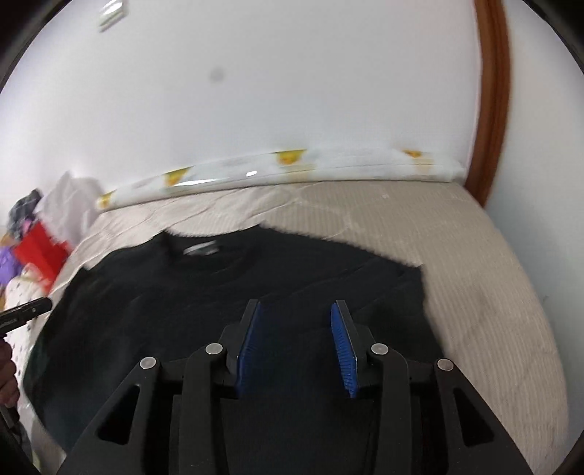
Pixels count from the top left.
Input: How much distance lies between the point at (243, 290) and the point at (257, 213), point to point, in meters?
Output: 0.149 m
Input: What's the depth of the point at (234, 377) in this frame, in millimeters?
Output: 66 mm
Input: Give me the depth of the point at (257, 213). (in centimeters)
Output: 35.0 cm
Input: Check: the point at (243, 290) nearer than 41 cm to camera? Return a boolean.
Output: True
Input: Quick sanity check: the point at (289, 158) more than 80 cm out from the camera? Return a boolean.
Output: False
